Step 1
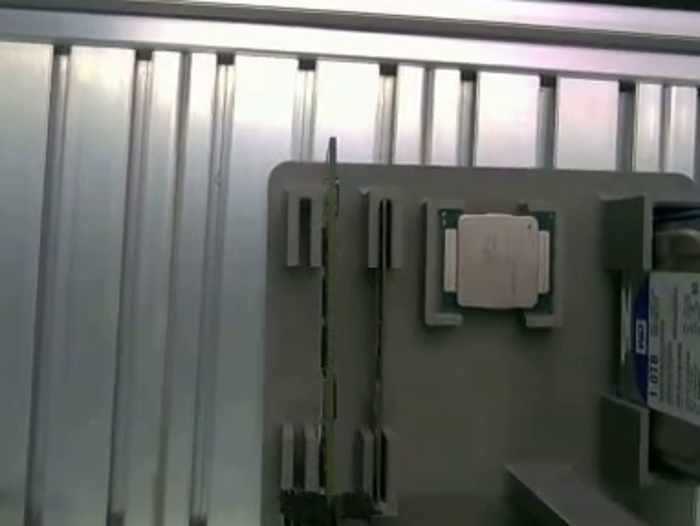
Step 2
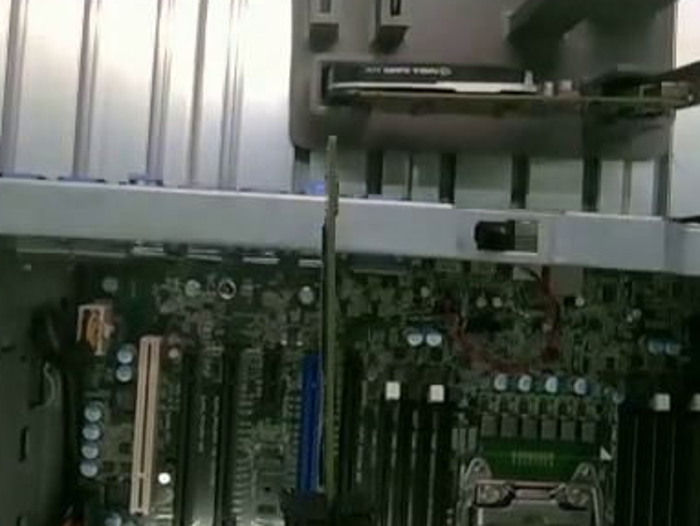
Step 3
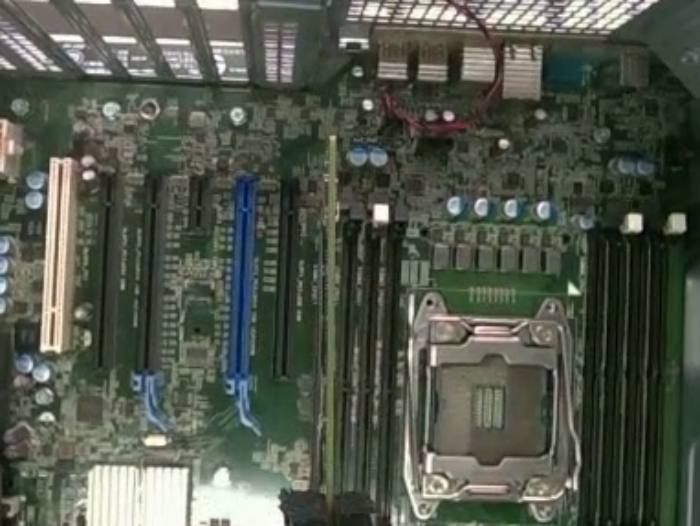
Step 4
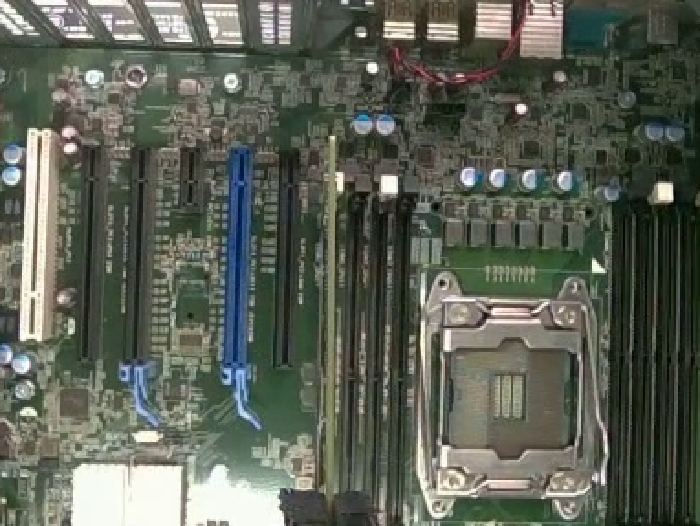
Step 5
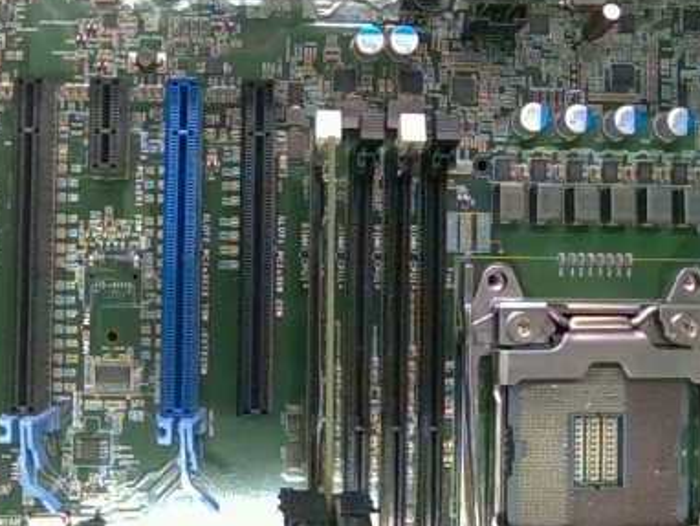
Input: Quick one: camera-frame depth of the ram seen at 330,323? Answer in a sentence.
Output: The camera is separated from the ram seen at 330,323 by 0.198 m.
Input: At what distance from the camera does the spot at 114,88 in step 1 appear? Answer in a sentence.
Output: The estimated depth of the spot at 114,88 in step 1 from the camera is 0.339 m.
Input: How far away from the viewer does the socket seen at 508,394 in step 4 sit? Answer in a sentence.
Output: The scene depth at the socket seen at 508,394 in step 4 is 0.314 m.
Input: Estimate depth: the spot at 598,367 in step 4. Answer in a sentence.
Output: Relative to the camera, the spot at 598,367 in step 4 sits at a depth of 0.320 m.
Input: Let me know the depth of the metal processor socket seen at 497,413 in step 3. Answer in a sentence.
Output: The metal processor socket seen at 497,413 in step 3 is at a depth of 0.341 m.
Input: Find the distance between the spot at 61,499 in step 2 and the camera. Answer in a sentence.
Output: The spot at 61,499 in step 2 lies at roughly 0.346 m from the camera.
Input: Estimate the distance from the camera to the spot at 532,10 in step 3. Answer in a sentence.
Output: The camera is separated from the spot at 532,10 in step 3 by 0.282 m.
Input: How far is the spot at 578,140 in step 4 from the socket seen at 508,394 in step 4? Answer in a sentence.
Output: Between the spot at 578,140 in step 4 and the socket seen at 508,394 in step 4, the distance is 0.114 m.
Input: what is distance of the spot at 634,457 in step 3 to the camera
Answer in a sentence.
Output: From where the picture was taken, the spot at 634,457 in step 3 is about 0.348 m away.
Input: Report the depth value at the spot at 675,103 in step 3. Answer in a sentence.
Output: Looking through the camera, the spot at 675,103 in step 3 is about 0.355 m away.
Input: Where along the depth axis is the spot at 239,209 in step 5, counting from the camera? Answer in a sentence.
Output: The depth of the spot at 239,209 in step 5 is 0.201 m.
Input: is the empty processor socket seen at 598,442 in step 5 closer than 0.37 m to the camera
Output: yes
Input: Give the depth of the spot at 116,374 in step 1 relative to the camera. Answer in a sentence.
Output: The distance between the lens and the spot at 116,374 in step 1 is 0.339 m.
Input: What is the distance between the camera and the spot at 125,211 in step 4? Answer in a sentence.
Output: Relative to the camera, the spot at 125,211 in step 4 sits at a depth of 0.300 m.
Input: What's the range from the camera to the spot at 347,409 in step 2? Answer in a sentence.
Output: The camera is separated from the spot at 347,409 in step 2 by 0.370 m.
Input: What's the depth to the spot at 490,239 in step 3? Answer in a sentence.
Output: Measured from the camera, the spot at 490,239 in step 3 is 0.343 m away.
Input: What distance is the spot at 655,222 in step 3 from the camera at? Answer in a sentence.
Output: In camera coordinates, the spot at 655,222 in step 3 has a depth of 0.338 m.
